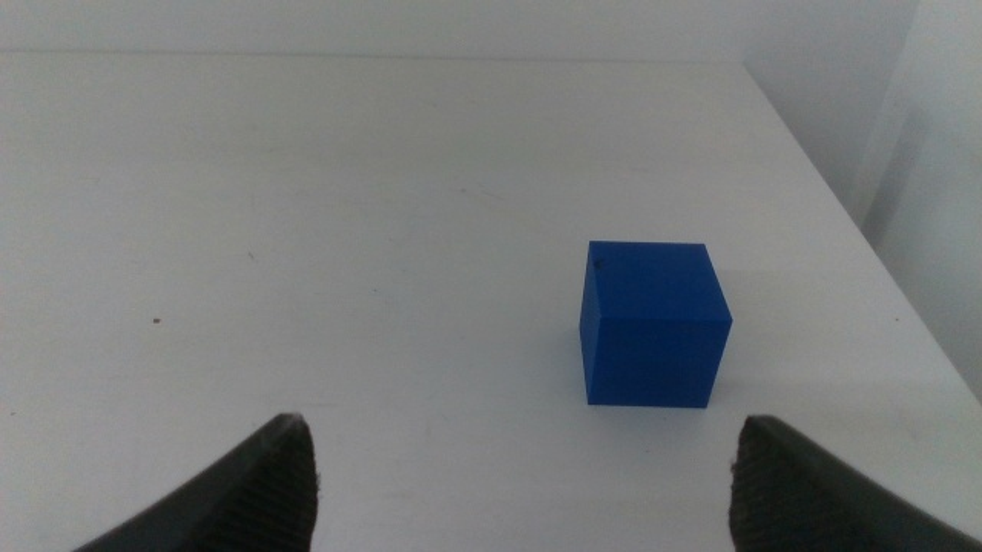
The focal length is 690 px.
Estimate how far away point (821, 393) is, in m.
0.313
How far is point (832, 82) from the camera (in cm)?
62.2
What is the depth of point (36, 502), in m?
0.260
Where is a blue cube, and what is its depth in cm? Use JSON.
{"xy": [652, 325], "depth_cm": 27.2}
